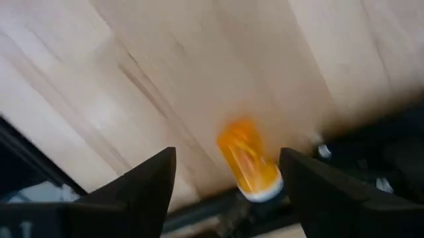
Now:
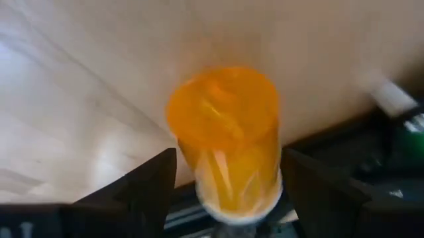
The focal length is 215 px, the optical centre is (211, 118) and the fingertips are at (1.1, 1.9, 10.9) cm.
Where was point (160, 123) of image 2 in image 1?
[208, 152]
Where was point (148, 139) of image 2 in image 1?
[200, 158]
